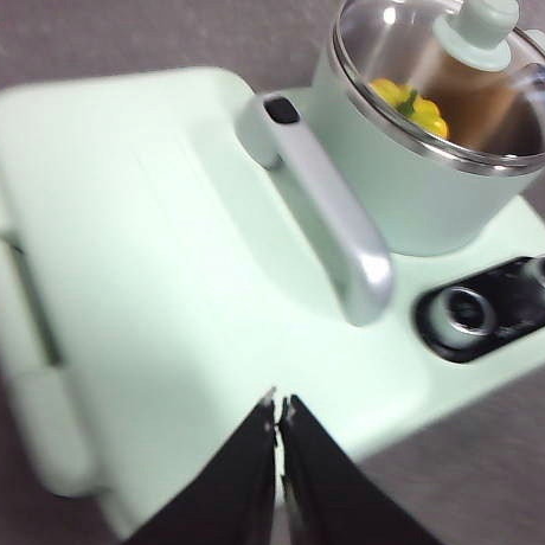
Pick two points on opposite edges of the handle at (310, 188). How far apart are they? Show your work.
Actual span ~ 13.9 cm
Edges: (255, 96), (383, 309)
Span in the image = sqrt((383 - 255)**2 + (309 - 96)**2) = 249 px
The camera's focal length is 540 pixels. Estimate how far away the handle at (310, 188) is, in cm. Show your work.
Depth = focal length * actual span / span in the image = 540 * 13.9 / 249 = 30.1 cm
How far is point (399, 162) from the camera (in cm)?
29.9
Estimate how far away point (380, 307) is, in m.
0.269
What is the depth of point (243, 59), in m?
0.513
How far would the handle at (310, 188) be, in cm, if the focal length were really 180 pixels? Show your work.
Depth = focal length * actual span / span in the image = 180 * 13.9 / 249 = 10.0 cm
